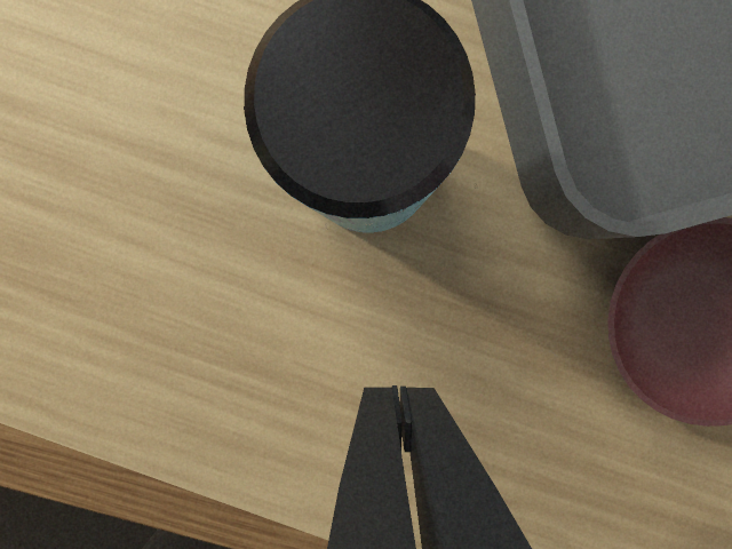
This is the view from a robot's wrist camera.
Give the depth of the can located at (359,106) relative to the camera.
13.3 centimetres

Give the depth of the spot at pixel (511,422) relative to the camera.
26.0 centimetres

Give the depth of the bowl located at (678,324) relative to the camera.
25.0 centimetres

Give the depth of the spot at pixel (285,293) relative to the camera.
26.0 centimetres

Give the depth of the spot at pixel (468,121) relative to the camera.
13.5 centimetres

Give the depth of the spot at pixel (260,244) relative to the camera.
25.9 centimetres

